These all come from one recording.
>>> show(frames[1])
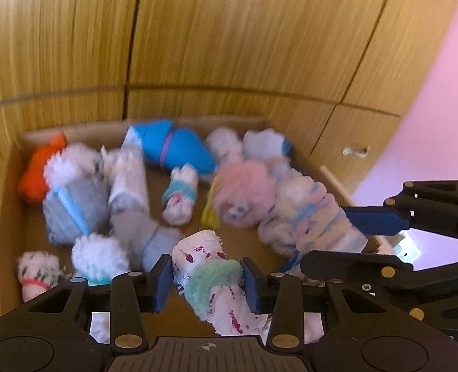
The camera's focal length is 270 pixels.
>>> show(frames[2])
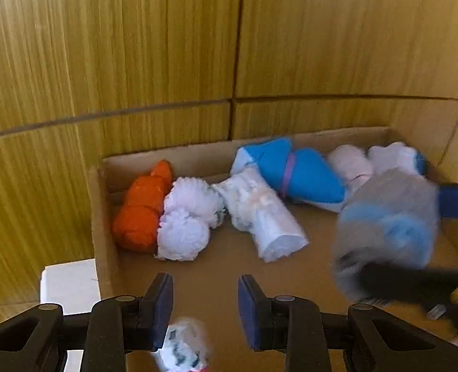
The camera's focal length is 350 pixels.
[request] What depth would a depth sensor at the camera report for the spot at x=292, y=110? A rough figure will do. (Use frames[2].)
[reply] Roughly 0.33 m.
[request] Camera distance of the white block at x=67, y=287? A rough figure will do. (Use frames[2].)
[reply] 0.24 m.
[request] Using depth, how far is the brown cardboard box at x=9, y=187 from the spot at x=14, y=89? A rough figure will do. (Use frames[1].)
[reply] approx 0.09 m
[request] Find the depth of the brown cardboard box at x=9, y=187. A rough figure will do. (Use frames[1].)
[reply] I'd estimate 0.17 m.
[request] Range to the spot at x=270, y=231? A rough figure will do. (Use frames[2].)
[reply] Somewhere near 0.24 m.
